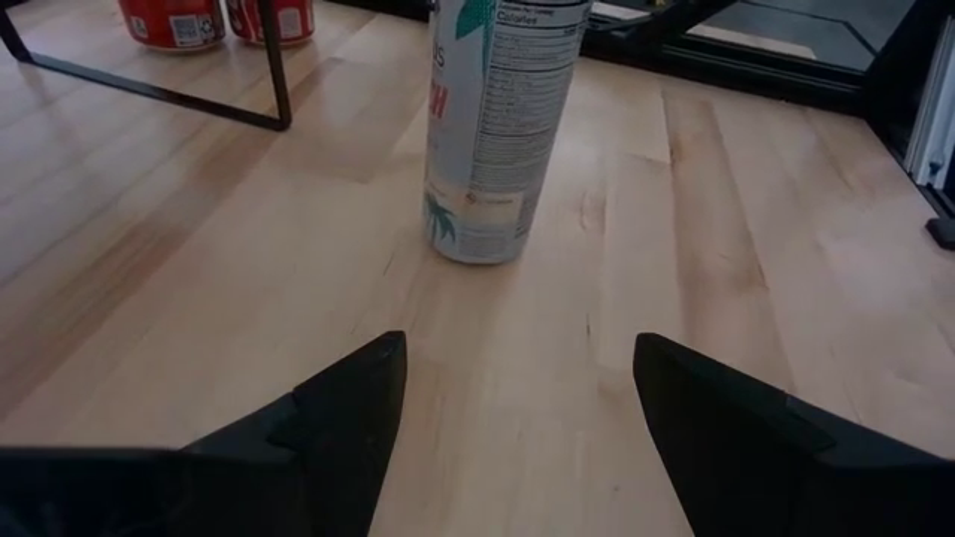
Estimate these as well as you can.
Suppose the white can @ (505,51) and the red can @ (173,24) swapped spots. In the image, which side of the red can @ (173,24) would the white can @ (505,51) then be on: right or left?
Left
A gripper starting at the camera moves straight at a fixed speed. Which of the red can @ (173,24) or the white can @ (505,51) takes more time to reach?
The red can
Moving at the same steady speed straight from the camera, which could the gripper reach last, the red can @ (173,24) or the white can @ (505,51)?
The red can
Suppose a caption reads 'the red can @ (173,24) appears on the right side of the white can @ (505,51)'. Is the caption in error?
Yes
